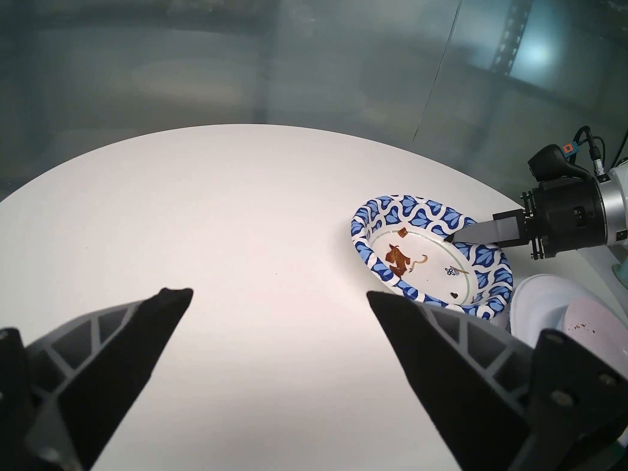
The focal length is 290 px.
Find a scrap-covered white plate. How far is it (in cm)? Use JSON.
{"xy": [399, 231], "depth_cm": 38.3}
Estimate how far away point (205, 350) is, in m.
0.221
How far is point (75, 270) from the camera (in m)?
0.264
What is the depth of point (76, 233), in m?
0.303
